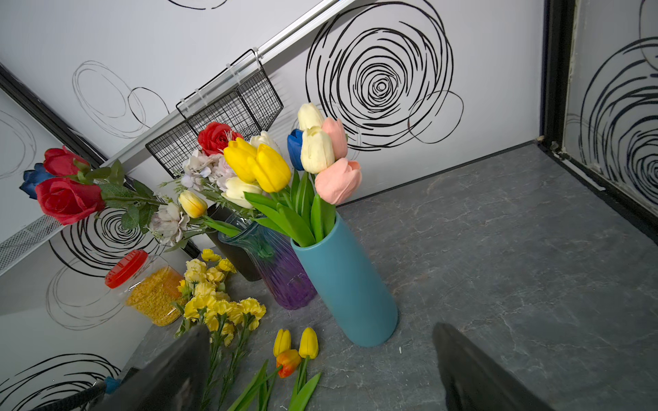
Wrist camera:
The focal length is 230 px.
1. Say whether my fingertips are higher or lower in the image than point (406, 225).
Lower
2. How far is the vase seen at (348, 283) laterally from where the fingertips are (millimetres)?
32 mm to the right
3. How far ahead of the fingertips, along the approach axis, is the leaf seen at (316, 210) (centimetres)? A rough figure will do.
16 cm
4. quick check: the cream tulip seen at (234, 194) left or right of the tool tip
Left
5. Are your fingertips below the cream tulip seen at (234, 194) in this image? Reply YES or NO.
YES
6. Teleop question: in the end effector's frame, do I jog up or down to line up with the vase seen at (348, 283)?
Down
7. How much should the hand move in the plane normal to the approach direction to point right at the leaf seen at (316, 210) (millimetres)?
8 mm to the left, 28 mm down
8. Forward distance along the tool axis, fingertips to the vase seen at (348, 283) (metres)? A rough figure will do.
0.16 m
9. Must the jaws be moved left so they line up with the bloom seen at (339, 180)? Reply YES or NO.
NO
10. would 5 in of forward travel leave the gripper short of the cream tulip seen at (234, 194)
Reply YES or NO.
YES
